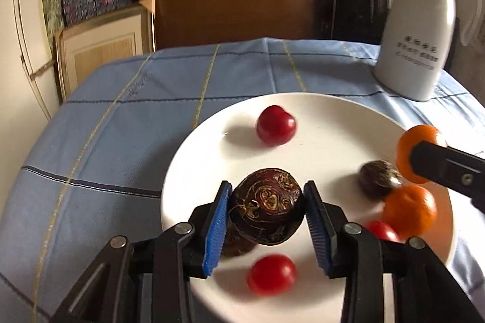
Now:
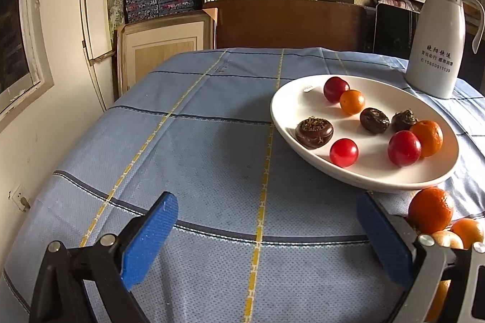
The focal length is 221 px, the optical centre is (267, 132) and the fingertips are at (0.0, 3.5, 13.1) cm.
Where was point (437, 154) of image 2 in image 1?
[427, 234]
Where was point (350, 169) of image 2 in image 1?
[280, 299]
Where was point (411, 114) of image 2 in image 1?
[387, 169]
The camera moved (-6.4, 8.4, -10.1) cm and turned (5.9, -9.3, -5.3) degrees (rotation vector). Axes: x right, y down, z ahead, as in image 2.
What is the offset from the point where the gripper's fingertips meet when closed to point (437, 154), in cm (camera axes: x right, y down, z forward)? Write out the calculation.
In image 1: (427, 234)
Lens distortion: too large to triangulate
Depth ≈ 21.2 cm
Right of the camera ≈ 21.2 cm
Down from the camera ≈ 2.8 cm
From the fingertips = (right, down, depth) − fingertips = (21.2, 2.8, 21.2) − (0.0, 3.5, 13.1) = (21.2, -0.7, 8.1) cm
If I closed now, would that point be between the fingertips? no
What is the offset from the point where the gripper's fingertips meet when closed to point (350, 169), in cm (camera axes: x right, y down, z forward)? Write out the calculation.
In image 1: (280, 299)
Lens distortion: too large to triangulate
Depth ≈ 21.0 cm
Right of the camera ≈ 8.4 cm
Down from the camera ≈ 3.7 cm
From the fingertips = (right, down, depth) − fingertips = (8.4, 3.7, 21.0) − (0.0, 3.5, 13.1) = (8.4, 0.2, 7.9) cm
If I closed now, would that point be between the fingertips? no
